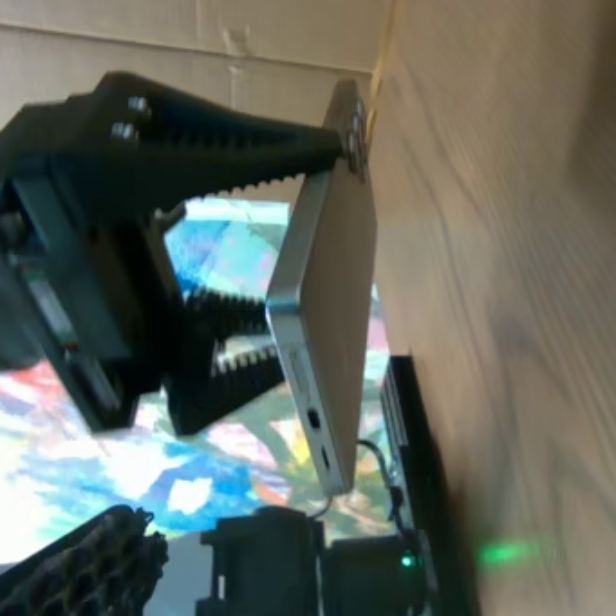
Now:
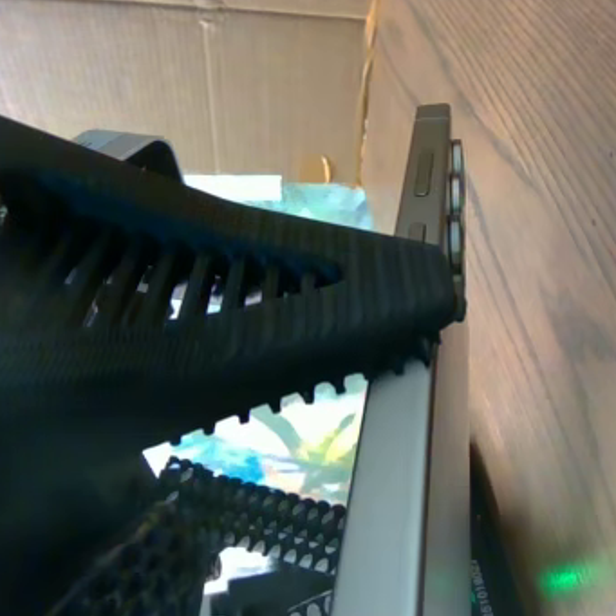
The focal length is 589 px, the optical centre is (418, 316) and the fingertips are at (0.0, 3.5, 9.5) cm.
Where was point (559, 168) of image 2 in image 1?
[502, 208]
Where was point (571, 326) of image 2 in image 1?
[503, 327]
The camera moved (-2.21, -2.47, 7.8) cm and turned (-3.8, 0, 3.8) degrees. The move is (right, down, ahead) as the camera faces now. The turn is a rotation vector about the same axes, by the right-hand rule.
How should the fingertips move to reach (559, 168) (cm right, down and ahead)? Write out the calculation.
Same point in image 1: (502, 208)
Lens distortion: small
With the camera's turn undone = (502, 208) rotated by (3.8, 0, -3.8) degrees = (494, 162)
Shift in x = 494 - 559 = -65 px
Pixels from centre = 494 - 418 = 76 px
Depth = (focal length · move right - pixels from centre · move ahead) / shift = (589 · (-2.21) - 76 · 7.8) / (-65) = (-1301.69 - 592.8) / (-65) = -1894.49 / (-65) = 29.1 cm
Right of the camera = (x - centre x) · depth / focal length = (559 - 418) · 29.1 / 589 = 7.0 cm
Down from the camera = (y - centre y) · depth / focal length = (168 - 316) · 29.1 / 589 = -7.3 cm
From the fingertips = (right, down, depth) - fingertips = (7.0, -7.3, 29.1) - (0.0, 3.5, 9.5) = (7.0, -10.8, 19.6) cm
If I closed now, would that point be between the fingertips? no
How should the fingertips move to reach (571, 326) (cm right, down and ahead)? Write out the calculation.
Same point in image 1: (503, 327)
Lens distortion: small
With the camera's turn undone = (503, 327) rotated by (3.8, 0, -3.8) degrees = (502, 282)
Shift in x = 502 - 571 = -69 px
Pixels from centre = 502 - 418 = 84 px
Depth = (focal length · move right - pixels from centre · move ahead) / shift = (589 · (-2.21) - 84 · 7.8) / (-69) = (-1301.69 - 655.2) / (-69) = -1956.89 / (-69) = 28.4 cm
Right of the camera = (x - centre x) · depth / focal length = (571 - 418) · 28.4 / 589 = 7.4 cm
Down from the camera = (y - centre y) · depth / focal length = (326 - 316) · 28.4 / 589 = 0.5 cm
From the fingertips = (right, down, depth) - fingertips = (7.4, 0.5, 28.4) - (0.0, 3.5, 9.5) = (7.4, -3.0, 18.9) cm
If I closed now, would that point be between the fingertips? no
